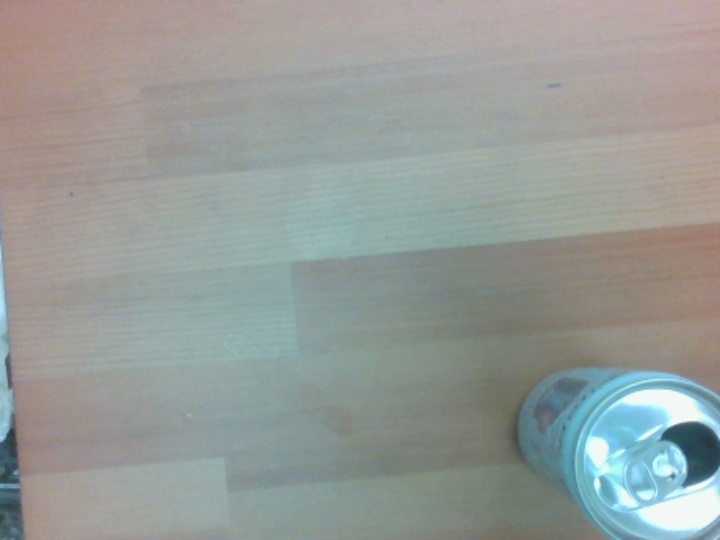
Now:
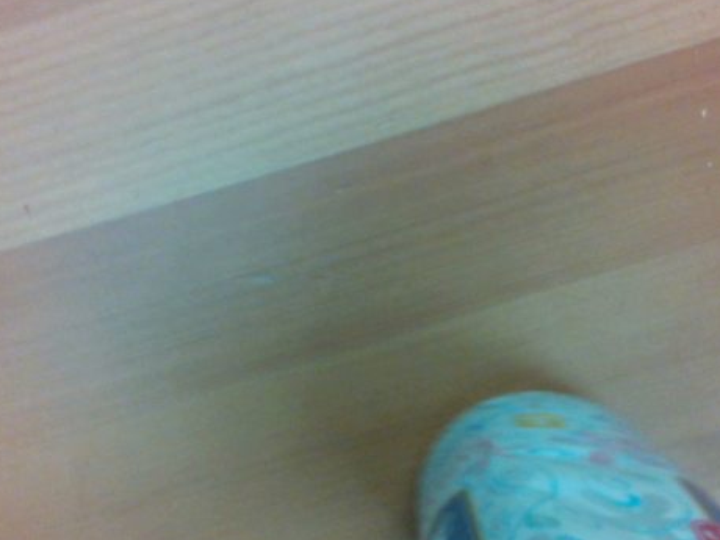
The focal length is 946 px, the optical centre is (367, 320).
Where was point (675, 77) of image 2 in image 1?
[709, 235]
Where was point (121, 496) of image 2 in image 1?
[396, 383]
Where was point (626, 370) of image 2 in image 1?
hidden
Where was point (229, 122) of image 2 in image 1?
[488, 215]
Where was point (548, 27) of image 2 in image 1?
[650, 200]
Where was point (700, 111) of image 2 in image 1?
[719, 254]
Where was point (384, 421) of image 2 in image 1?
[532, 375]
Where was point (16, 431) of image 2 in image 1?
[355, 340]
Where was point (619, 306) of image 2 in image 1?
[663, 342]
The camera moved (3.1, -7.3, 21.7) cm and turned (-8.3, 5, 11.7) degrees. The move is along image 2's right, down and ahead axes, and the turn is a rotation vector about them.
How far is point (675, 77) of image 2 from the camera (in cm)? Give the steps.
Match in image 1: (709, 235)
Lens distortion: small
Without the rotation = (709, 235) rotated by (8.3, -5, -11.7) degrees = (589, 39)
Disparity in x = 589 − 675 = -86 px
Pixels from centre = 589 − 367 = 222 px
Depth = (focal length × move right − pixels from centre × move ahead) ÷ disparity = (946 × 3.1 − 222 × 21.7) ÷ (-86) = (2932.6 − 4817.4) ÷ (-86) = -1884.8 ÷ (-86) = 21.9 cm
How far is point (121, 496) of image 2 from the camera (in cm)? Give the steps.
Match in image 1: (396, 383)
Lens distortion: small
Without the rotation = (396, 383) rotated by (8.3, -5, -11.7) degrees = (312, 248)
Disparity in y = 248 − 496 = -248 px
Pixels from centre = 248 − 320 = -72 px
Depth = (focal length × move down − pixels from centre × move ahead) ÷ disparity = (946 × (-7.3) − (-72) × 21.7) ÷ (-248) = (-6905.8 − (-1562.4)) ÷ (-248) = -5343.4 ÷ (-248) = 21.5 cm
